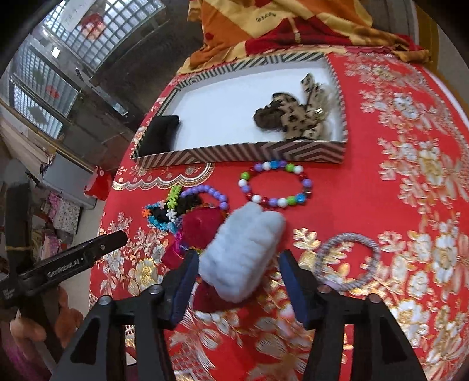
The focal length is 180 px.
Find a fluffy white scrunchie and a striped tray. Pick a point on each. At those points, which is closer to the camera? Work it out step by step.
Fluffy white scrunchie: at (235, 259), depth ≈ 13.0 cm
Striped tray: at (302, 150), depth ≈ 16.3 cm
Comparison: 13.0 < 16.3
Closer to the camera: fluffy white scrunchie
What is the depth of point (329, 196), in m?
0.16
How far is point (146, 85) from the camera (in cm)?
76.0
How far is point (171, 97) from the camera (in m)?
0.33
